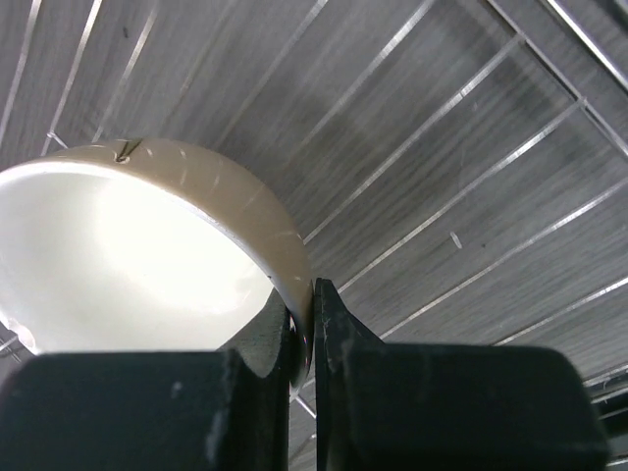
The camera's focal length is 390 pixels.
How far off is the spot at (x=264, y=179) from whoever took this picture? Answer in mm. 210
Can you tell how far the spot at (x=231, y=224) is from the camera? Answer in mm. 99
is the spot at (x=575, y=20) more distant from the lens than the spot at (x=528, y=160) No.
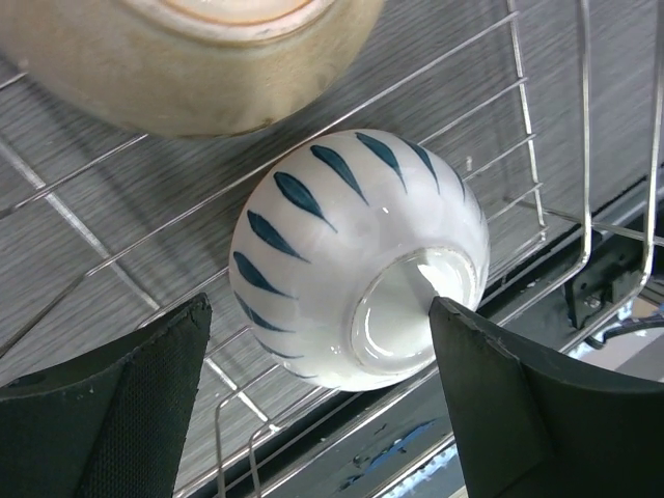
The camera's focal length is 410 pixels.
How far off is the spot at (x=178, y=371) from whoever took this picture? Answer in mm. 114
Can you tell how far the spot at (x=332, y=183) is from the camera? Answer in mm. 132
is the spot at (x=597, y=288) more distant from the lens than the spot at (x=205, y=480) Yes.
